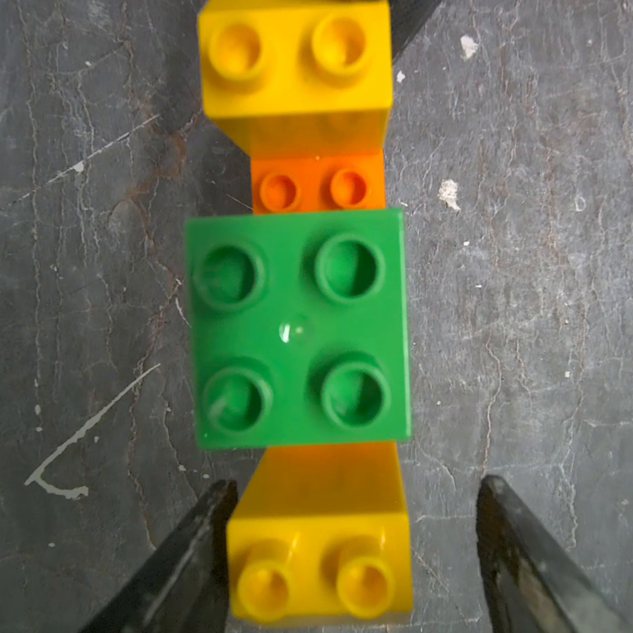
**Question:** The green square brick is the target. How far do I shift sideways and vertically to align?
**Answer:** left: 0 in and up: 2 in

